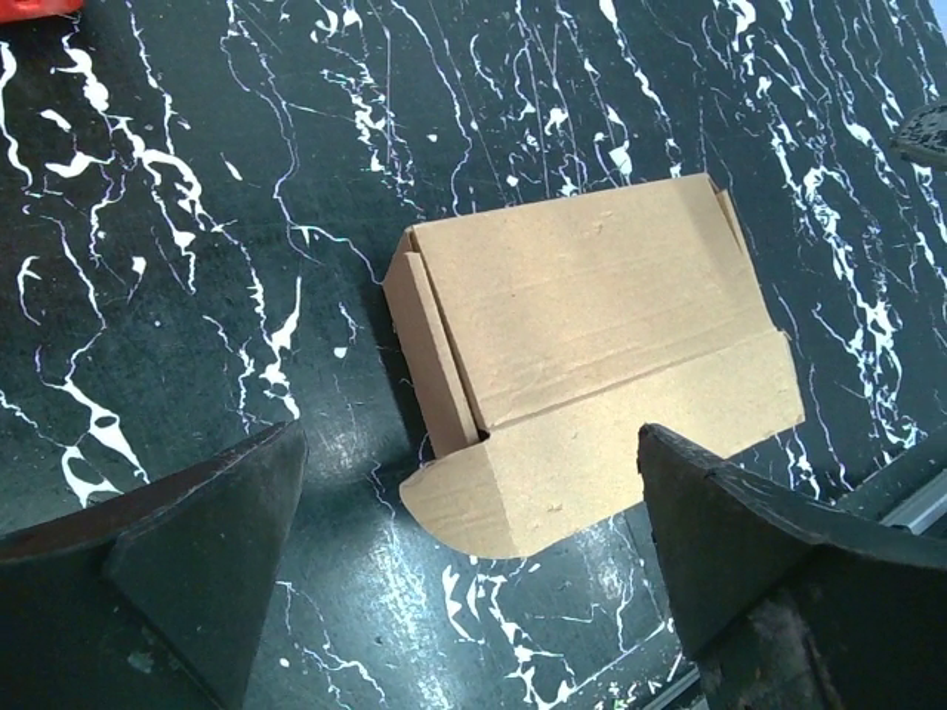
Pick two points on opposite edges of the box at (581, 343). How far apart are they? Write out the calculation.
Actual span ~ 14.2 cm
Edge pixels: (555, 199), (613, 514)
Span in the image = sqrt((613 - 555)**2 + (514 - 199)**2) = 320 px
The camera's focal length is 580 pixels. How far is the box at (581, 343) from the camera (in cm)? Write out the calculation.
Distance from the camera = focal length * actual span / span in the image = 580 * 14.2 / 320 = 25.7 cm
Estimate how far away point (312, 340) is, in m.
0.262
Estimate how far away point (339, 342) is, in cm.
26.7
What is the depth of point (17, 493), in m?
0.211
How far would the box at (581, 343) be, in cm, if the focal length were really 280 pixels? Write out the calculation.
Distance from the camera = focal length * actual span / span in the image = 280 * 14.2 / 320 = 12.4 cm
